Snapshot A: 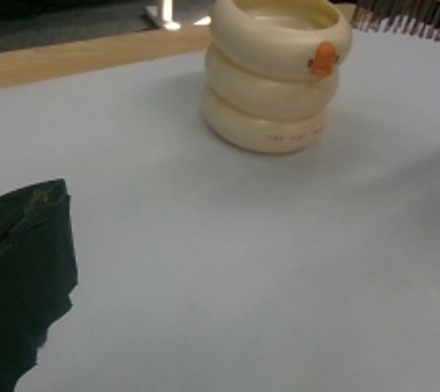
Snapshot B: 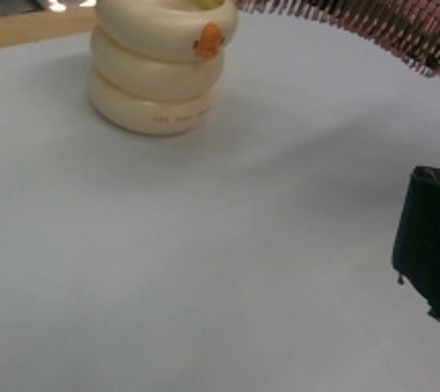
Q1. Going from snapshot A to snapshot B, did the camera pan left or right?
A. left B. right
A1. B. right

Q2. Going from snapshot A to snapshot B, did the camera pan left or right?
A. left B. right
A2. B. right

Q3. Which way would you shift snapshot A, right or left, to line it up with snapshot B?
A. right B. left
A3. B. left

